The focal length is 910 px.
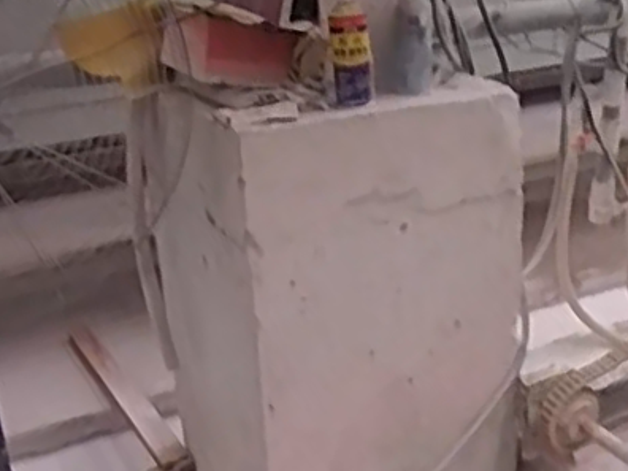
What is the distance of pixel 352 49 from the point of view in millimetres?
1482

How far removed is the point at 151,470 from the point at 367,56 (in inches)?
46.14

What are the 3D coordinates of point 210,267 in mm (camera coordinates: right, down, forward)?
(-185, 57, 1669)

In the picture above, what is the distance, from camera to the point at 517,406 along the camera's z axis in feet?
5.972

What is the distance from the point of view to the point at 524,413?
5.937 feet

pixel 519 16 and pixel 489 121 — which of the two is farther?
pixel 519 16

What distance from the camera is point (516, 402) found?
5.950 feet

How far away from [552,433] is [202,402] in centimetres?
72.4

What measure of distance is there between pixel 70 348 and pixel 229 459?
3.151ft

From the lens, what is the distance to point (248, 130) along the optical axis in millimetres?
1469

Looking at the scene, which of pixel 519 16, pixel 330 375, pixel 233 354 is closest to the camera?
pixel 330 375

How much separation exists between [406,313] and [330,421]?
229mm

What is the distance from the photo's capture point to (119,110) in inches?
96.10

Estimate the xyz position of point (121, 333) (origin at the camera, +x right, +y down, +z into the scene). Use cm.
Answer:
(-55.3, 28.4, 270.7)

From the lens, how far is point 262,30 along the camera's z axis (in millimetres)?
1560

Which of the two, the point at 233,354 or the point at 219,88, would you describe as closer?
the point at 219,88

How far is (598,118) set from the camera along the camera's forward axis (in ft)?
7.803

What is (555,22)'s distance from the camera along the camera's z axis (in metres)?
2.135

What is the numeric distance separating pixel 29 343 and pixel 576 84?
1702mm

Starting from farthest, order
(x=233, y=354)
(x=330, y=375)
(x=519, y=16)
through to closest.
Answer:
(x=519, y=16), (x=233, y=354), (x=330, y=375)

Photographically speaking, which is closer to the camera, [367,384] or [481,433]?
[367,384]

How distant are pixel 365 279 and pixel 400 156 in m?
0.219

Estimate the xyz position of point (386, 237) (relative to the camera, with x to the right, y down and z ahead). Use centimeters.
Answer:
(12.3, 0.3, 154.8)
